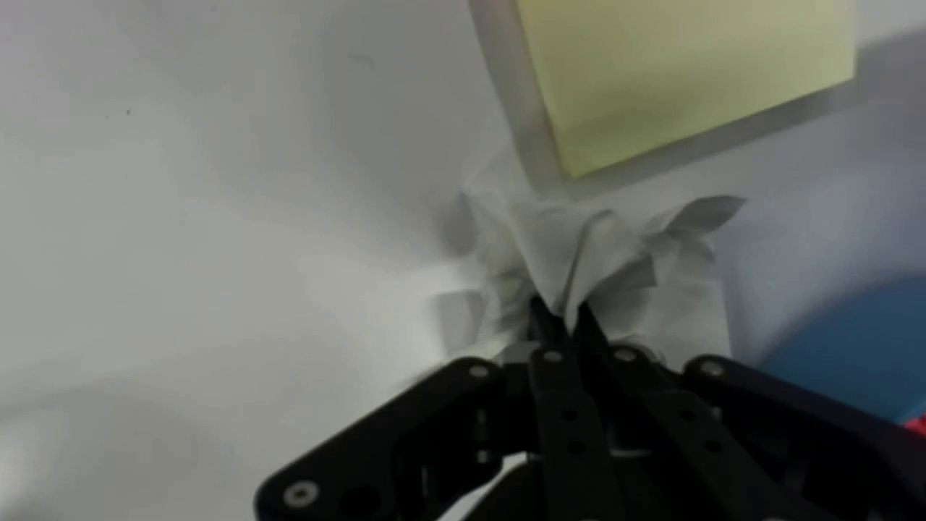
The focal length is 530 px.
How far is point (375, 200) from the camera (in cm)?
16.0
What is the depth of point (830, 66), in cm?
15.1
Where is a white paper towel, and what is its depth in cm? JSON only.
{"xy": [561, 248], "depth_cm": 15.2}
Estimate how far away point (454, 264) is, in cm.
17.1
